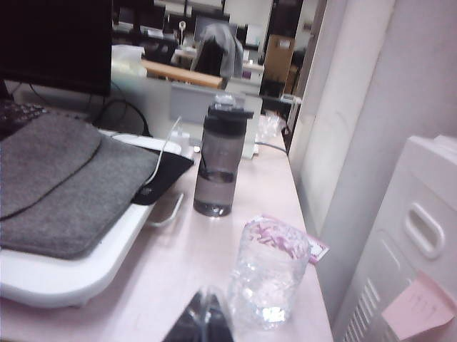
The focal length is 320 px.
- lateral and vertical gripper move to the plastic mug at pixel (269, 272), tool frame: Right by 4.2 centimetres and down by 16.4 centimetres.
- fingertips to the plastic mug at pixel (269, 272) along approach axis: 16.9 centimetres.
